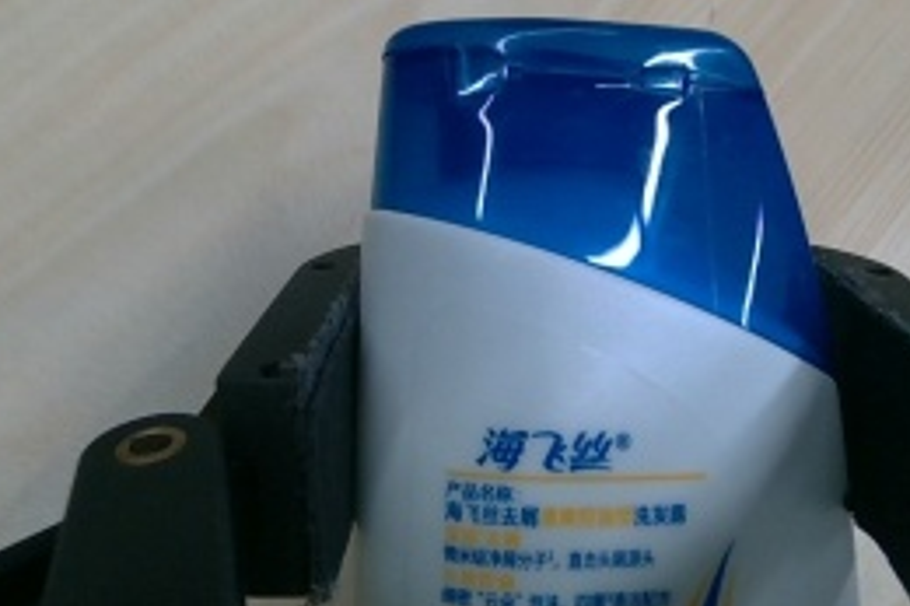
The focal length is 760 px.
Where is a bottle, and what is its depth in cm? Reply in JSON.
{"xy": [603, 520], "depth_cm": 7.4}
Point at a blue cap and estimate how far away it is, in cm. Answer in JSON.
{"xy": [579, 134], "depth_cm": 7.7}
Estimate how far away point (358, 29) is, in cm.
16.5
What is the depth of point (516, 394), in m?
0.075
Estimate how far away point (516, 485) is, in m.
0.074
